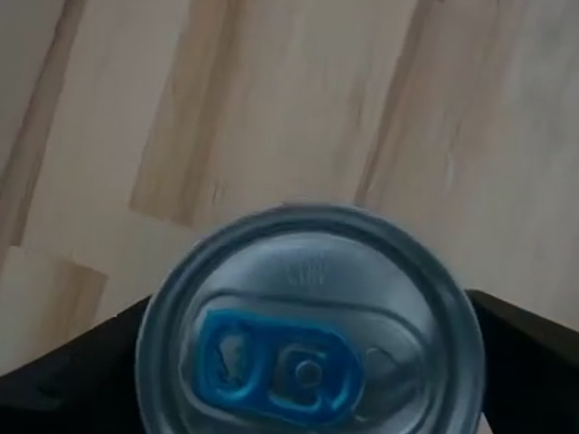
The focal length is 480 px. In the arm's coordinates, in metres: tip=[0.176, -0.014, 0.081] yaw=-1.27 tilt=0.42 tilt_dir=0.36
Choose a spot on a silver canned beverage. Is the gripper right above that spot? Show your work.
Silver canned beverage: at (310, 366)
Spot straight below the gripper: (330, 316)
Error right in the image: about -0.005 m
Error up in the image: about -0.004 m
Image right, in the arm's axes = (cos(yaw), sin(yaw)) = (cos(-1.27), sin(-1.27)) = (0.296, -0.955)
Image up, in the arm's axes = (-sin(yaw), cos(yaw)) = (0.955, 0.296)
Move = error right * image right + error up * image up = -0.005 * (0.296, -0.955) + (-0.004) * (0.955, 0.296) = (-0.005, 0.004) m
New position = tip + move = (0.176, -0.014) + (-0.005, 0.004) = (0.171, -0.010) m
Length of the move = sqrt((-0.005)^2 + 0.004^2) = 0.006 m
Lined up (within 0.02 m)? 0.006 < 0.02, so yes
